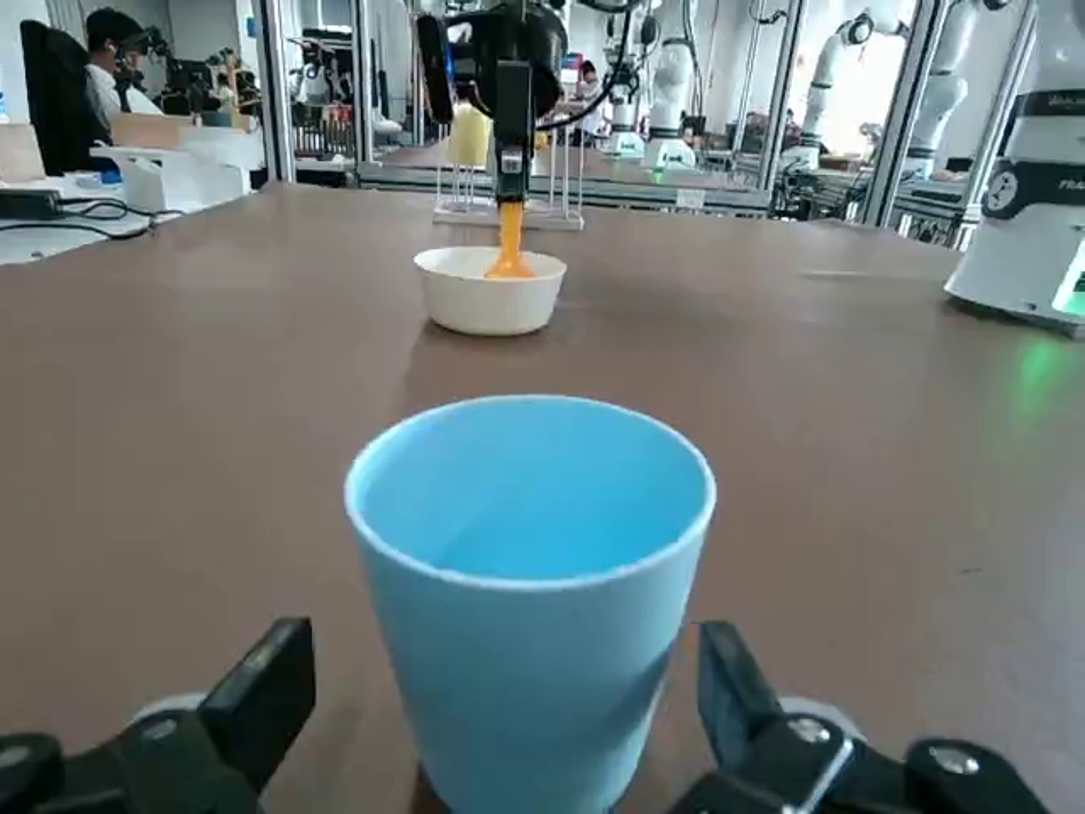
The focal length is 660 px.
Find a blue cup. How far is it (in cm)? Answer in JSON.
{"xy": [533, 526], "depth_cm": 17.3}
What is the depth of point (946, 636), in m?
0.225
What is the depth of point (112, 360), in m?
0.405
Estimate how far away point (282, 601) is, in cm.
22.0
